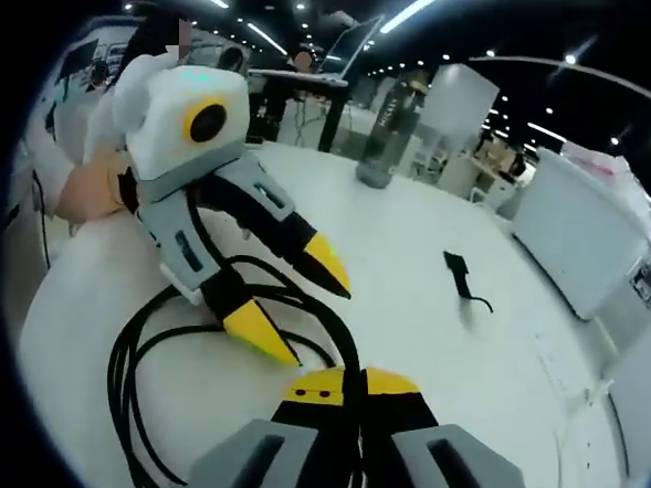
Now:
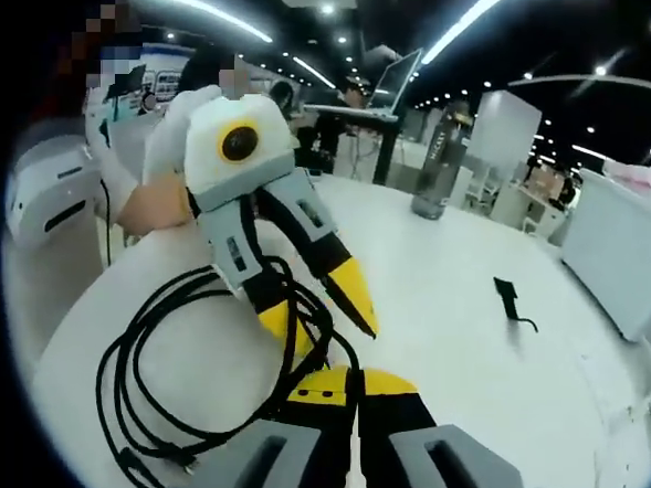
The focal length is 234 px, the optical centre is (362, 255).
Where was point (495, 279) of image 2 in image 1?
[445, 253]
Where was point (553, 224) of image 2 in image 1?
[501, 196]
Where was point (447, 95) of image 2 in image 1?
[402, 64]
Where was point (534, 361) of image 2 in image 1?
[489, 340]
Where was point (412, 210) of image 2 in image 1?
[359, 178]
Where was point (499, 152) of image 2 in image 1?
[450, 123]
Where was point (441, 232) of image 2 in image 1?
[390, 202]
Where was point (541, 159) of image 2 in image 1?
[494, 133]
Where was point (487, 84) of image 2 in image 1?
[446, 57]
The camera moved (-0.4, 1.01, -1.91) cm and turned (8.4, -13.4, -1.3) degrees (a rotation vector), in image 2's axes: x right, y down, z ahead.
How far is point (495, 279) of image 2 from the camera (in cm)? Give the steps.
In image 1: (445, 253)
Lens distortion: too large to triangulate
Estimated depth ≈ 30.9 cm
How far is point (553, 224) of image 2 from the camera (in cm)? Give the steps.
In image 1: (501, 196)
Lens distortion: too large to triangulate
Estimated depth ≈ 196.2 cm
